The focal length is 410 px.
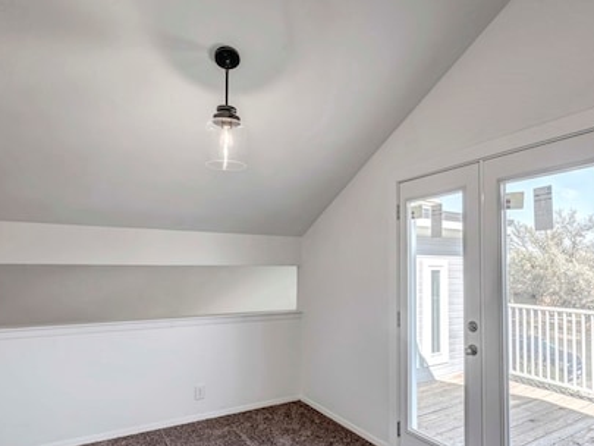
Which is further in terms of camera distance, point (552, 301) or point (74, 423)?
point (74, 423)

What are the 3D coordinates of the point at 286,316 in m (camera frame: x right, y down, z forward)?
(-0.08, 0.97, 4.27)

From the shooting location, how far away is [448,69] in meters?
2.64

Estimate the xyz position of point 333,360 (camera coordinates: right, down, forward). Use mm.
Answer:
(348, 1261, 3688)

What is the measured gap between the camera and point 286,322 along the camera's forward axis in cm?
427

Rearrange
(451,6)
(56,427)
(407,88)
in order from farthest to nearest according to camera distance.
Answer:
1. (56,427)
2. (407,88)
3. (451,6)

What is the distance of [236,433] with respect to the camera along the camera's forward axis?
3401mm

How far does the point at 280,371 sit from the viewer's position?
13.7 ft

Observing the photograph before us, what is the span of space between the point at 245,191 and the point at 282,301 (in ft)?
9.69

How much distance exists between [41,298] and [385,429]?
395 centimetres

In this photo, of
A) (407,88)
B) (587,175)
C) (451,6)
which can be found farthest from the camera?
(407,88)

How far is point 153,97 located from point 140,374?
2.31m

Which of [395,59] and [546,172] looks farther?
[395,59]

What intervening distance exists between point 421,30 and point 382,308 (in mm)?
1889

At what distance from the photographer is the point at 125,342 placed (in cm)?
362

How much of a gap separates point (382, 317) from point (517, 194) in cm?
140

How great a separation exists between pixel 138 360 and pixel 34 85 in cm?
222

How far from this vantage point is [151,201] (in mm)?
3424

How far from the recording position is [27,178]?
3.00 meters

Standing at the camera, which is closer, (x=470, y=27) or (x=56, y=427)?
(x=470, y=27)

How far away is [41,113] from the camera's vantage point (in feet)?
8.52

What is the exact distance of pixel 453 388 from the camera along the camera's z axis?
2445 millimetres

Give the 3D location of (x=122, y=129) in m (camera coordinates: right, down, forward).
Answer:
(-1.04, -0.56, 2.78)
